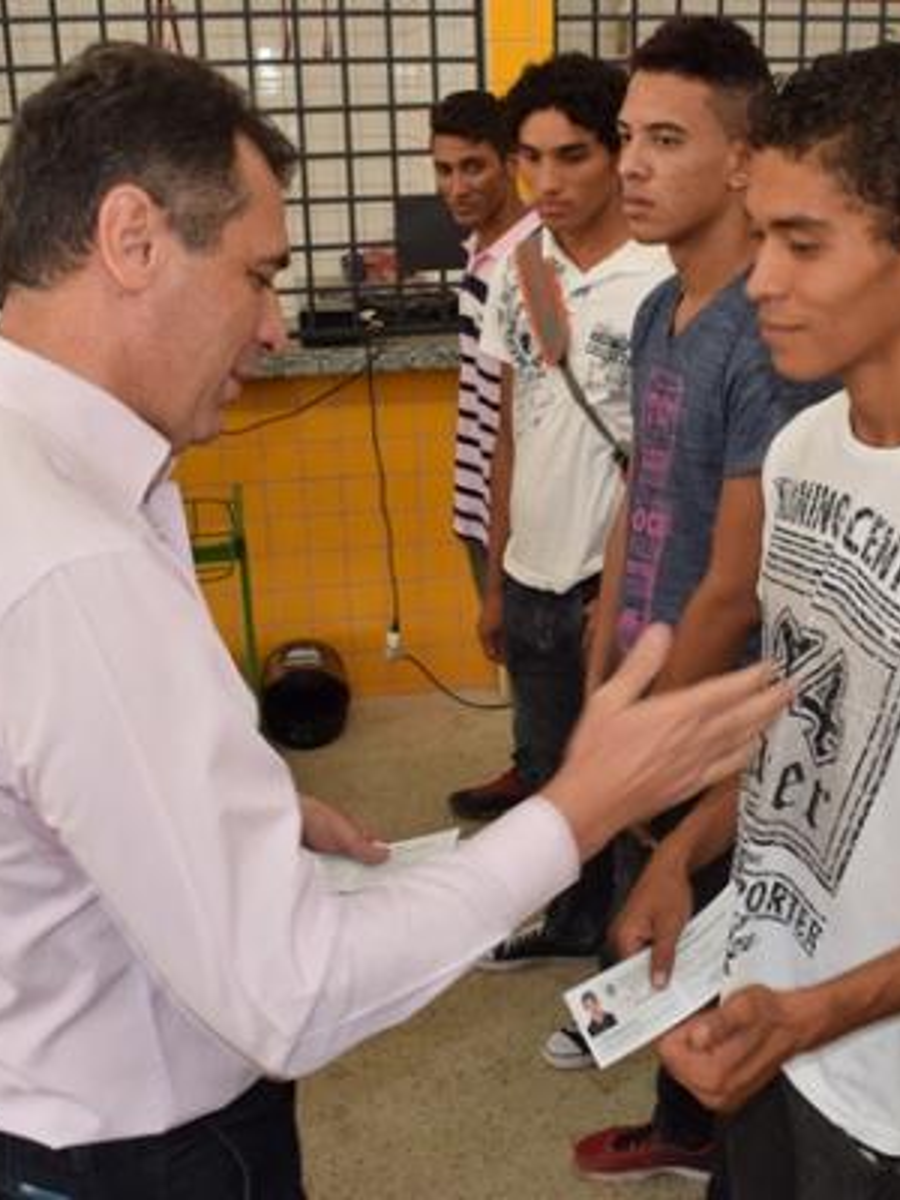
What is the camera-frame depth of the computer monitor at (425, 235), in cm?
407.0
